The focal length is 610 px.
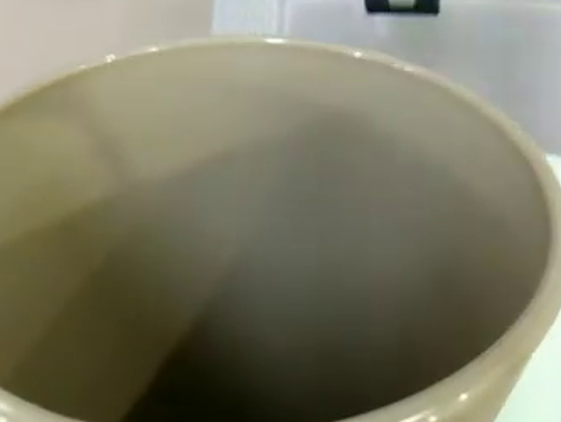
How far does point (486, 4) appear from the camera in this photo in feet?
1.022

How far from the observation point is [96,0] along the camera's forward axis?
1.195ft

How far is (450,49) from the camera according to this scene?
313 mm

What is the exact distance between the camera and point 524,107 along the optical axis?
0.301 metres

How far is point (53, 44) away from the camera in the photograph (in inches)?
14.43

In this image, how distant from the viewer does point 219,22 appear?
0.858 feet
